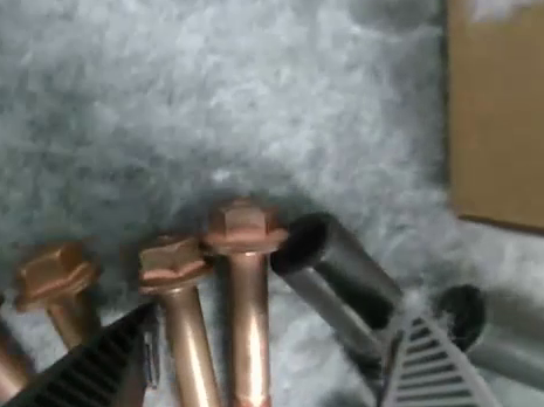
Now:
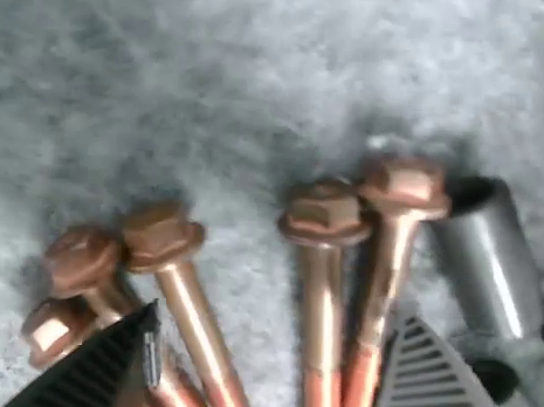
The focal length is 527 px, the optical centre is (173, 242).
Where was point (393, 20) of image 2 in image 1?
[220, 54]
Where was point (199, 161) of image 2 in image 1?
[56, 211]
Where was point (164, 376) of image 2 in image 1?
out of view
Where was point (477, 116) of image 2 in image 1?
[321, 133]
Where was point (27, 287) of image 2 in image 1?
out of view
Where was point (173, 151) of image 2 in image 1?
[29, 203]
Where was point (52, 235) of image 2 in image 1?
out of view
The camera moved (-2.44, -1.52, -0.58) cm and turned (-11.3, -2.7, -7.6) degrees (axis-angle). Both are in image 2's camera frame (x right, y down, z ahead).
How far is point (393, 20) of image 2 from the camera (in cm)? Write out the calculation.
In image 1: (220, 54)
Lens distortion: small
With the camera's turn undone = (220, 54) rotated by (11.3, 2.7, 7.6) degrees = (285, -64)
Parallax in x = 285 − 393 = -108 px
Pixels from centre = 285 − 173 = 112 px
Depth = (focal length × move right − pixels from centre × move ahead) ÷ parallax = (527 × (-2.44) − 112 × (-0.58)) ÷ (-108) = (-1285.88 − (-64.96)) ÷ (-108) = -1220.92 ÷ (-108) = 11.3 cm
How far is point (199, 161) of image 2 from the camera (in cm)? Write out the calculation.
In image 1: (56, 211)
Lens distortion: small
With the camera's turn undone = (56, 211) rotated by (11.3, 2.7, 7.6) degrees = (90, 91)
Parallax in x = 90 − 199 = -109 px
Pixels from centre = 90 − 173 = -83 px
Depth = (focal length × move right − pixels from centre × move ahead) ÷ parallax = (527 × (-2.44) − (-83) × (-0.58)) ÷ (-109) = (-1285.88 − 48.14) ÷ (-109) = -1334.02 ÷ (-109) = 12.2 cm
